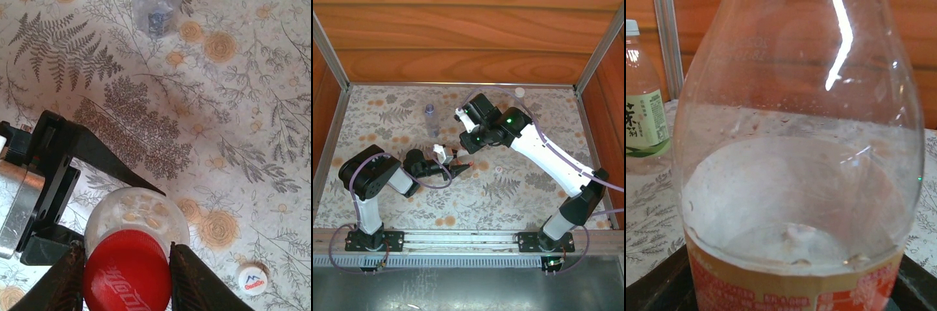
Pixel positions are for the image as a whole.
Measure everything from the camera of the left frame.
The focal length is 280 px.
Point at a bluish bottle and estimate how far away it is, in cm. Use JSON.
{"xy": [156, 10], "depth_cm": 28.8}
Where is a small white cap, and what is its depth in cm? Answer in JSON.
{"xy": [251, 279], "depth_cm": 30.5}
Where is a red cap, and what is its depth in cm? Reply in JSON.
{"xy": [126, 272], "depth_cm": 8.9}
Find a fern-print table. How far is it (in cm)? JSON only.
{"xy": [264, 121], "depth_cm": 32.9}
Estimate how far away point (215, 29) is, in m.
0.34
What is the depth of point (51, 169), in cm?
18.9
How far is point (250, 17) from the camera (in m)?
0.34
